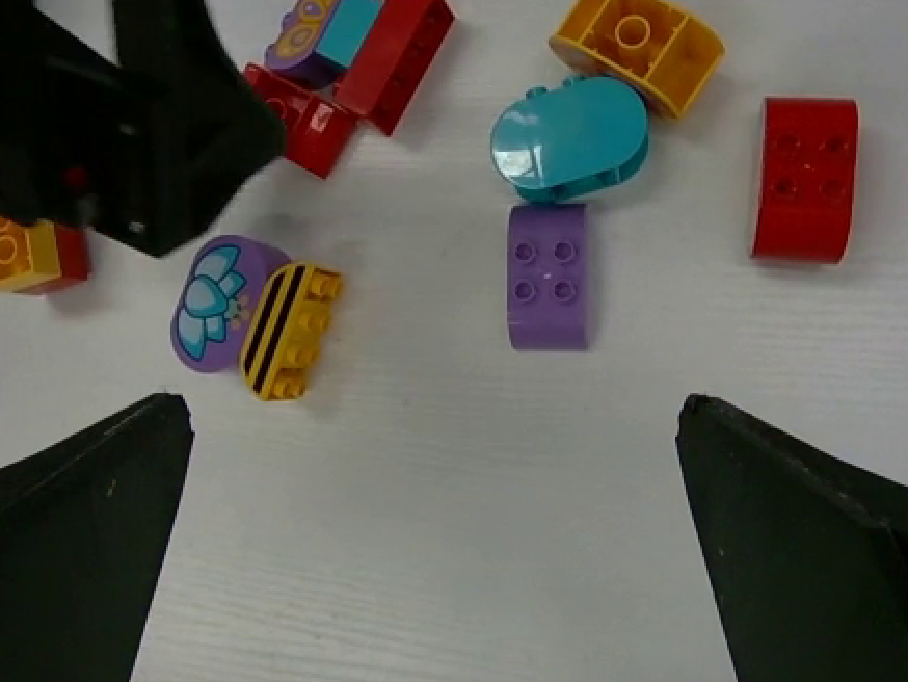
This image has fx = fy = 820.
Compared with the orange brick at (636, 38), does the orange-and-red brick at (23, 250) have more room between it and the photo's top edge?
yes
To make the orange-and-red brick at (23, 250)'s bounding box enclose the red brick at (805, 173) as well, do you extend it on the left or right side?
right
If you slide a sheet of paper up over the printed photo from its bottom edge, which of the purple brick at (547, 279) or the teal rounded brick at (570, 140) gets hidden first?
the purple brick
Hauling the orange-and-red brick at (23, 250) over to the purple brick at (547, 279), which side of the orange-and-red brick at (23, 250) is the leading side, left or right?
right
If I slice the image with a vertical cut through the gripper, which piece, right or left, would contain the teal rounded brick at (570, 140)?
right
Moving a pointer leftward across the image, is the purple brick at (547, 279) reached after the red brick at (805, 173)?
yes
